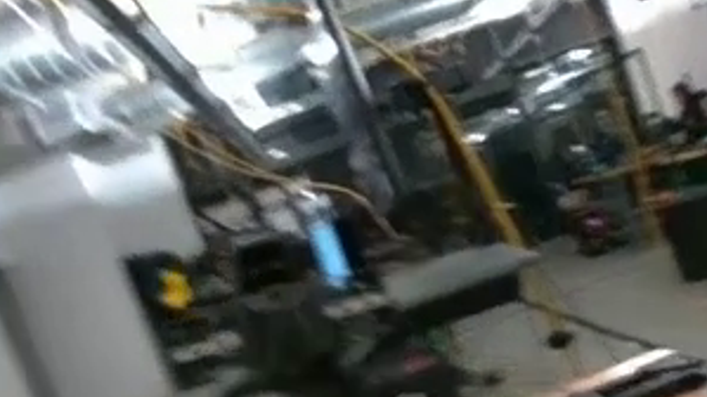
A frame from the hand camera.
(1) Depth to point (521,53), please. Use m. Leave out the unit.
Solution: 5.854
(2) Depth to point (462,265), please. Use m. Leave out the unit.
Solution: 1.377
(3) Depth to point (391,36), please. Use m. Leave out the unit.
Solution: 5.588
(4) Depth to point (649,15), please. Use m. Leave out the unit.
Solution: 5.475
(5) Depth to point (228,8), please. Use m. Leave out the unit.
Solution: 4.836
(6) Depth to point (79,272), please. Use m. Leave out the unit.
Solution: 5.606
